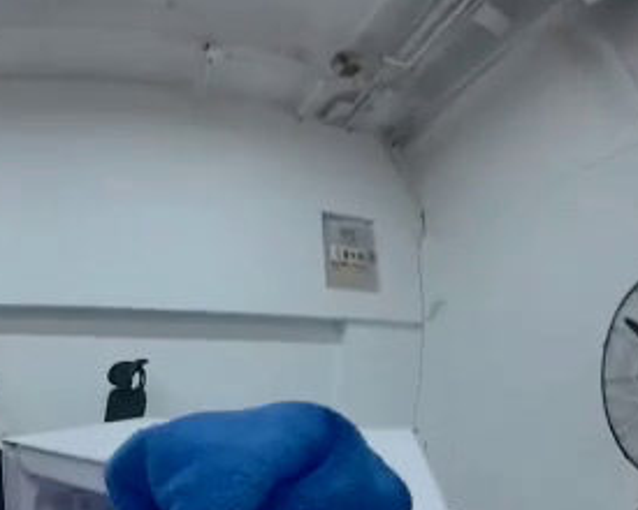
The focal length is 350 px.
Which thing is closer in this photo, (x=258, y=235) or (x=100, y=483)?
(x=100, y=483)

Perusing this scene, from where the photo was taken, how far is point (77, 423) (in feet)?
4.75

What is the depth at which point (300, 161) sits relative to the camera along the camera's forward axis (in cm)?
260.5

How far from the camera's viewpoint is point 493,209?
2351mm

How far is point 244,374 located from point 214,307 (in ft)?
1.49

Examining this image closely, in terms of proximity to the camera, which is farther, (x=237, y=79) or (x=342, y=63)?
(x=237, y=79)

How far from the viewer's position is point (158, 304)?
181.6cm

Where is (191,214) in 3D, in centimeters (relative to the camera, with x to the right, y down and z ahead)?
(-75.4, -27.0, 207.4)

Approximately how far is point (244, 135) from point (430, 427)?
242.3cm

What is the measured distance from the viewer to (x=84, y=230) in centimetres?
172.9

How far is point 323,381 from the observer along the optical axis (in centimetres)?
222.7

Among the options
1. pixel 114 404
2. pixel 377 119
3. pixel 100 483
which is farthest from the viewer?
pixel 377 119

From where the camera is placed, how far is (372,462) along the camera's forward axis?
106 mm

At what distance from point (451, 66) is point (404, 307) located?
5.804ft

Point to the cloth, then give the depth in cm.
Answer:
(242, 478), 7.8 cm

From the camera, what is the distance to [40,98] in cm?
183.2

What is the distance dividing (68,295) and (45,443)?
1.72m

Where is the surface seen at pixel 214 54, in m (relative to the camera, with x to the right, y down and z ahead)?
(-0.546, -1.222, 2.002)
